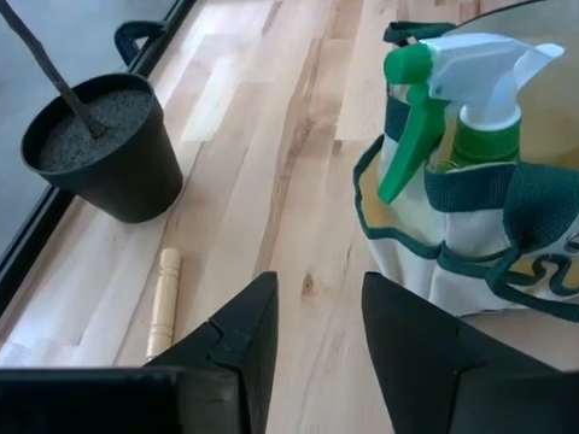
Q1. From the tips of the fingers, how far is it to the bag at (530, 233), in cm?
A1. 12.0 centimetres

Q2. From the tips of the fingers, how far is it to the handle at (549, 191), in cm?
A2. 11.8 centimetres

